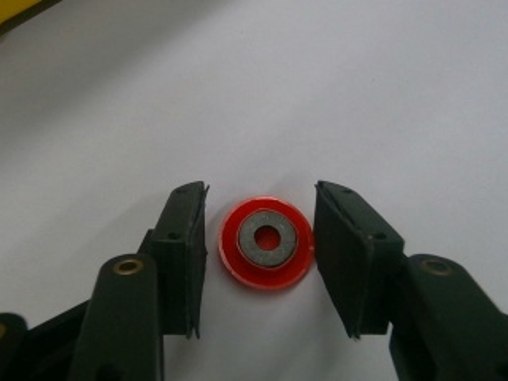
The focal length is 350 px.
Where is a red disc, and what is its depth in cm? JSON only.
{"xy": [264, 278], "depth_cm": 10.3}
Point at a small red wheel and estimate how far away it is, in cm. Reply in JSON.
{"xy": [267, 246], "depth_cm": 10.8}
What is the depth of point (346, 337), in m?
0.100
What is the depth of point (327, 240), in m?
0.086
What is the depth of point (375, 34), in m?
0.152
